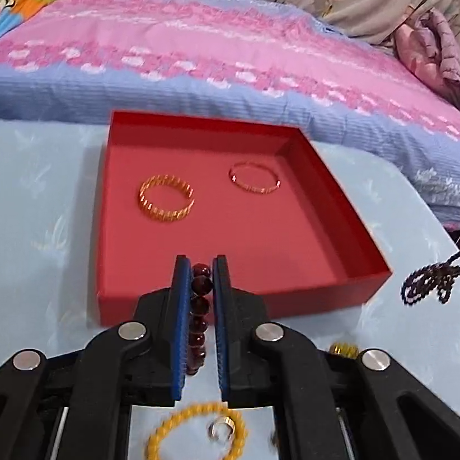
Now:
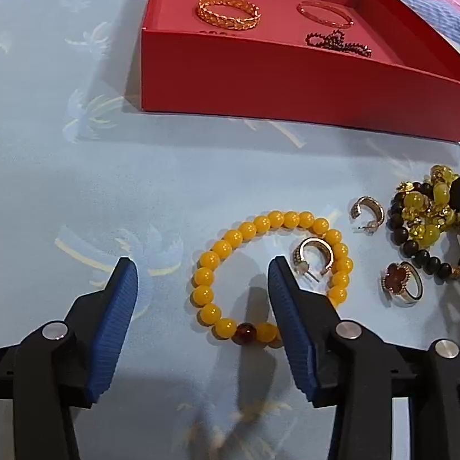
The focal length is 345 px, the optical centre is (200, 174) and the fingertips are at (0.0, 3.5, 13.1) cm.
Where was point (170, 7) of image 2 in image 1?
[116, 194]
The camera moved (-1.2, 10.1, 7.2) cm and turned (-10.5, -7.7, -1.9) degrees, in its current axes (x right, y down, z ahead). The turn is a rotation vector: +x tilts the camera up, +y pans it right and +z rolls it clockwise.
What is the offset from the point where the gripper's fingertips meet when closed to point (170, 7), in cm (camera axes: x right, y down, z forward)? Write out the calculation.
In image 1: (116, 194)
Lens distortion: too large to triangulate
Depth by eye ~ 27.7 cm
Right of the camera ~ -2.7 cm
Down from the camera ~ -14.7 cm
From the fingertips = (right, down, depth) - fingertips = (-2.7, -14.7, 27.7) - (0.0, 3.5, 13.1) = (-2.7, -18.2, 14.6) cm
Would the fingertips close on that exact spot? no
